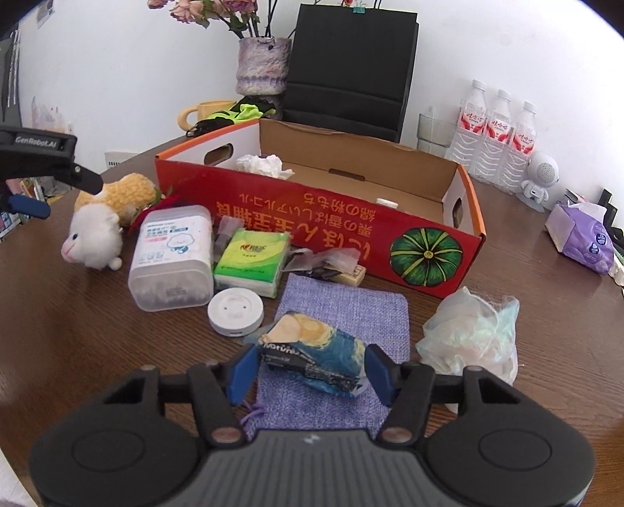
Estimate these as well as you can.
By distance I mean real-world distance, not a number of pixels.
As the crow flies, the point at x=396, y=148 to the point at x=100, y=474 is 440 millimetres.
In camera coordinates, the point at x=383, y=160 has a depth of 392 millimetres.
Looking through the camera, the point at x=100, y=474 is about 34 millimetres away.
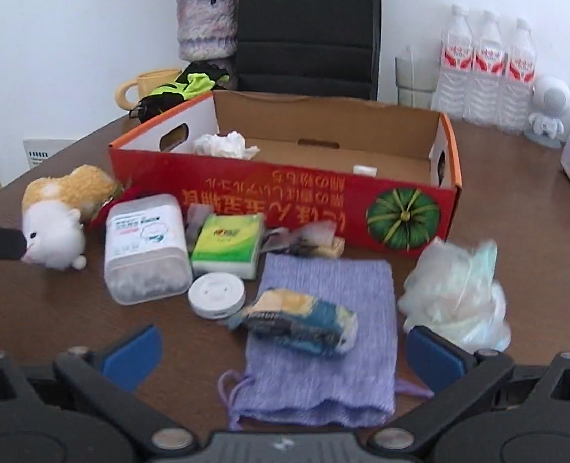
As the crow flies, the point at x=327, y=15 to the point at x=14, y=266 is 584 millimetres.
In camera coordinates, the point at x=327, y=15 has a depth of 563 millimetres.
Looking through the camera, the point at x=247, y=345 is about 227 millimetres away.
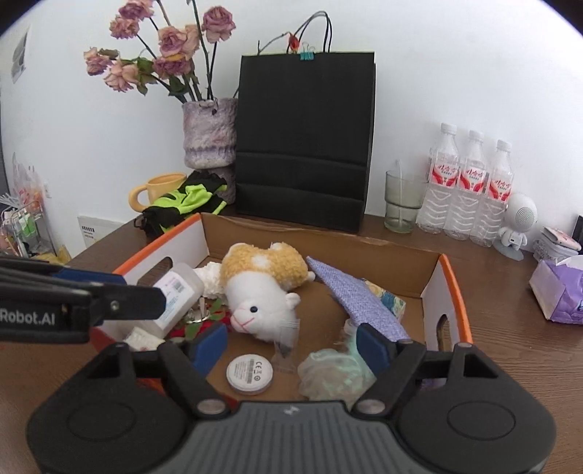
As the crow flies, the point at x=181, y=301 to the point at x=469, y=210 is 523 millimetres.
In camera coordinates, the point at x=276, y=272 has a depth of 287 millimetres.
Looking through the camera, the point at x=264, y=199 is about 514 millimetres away.
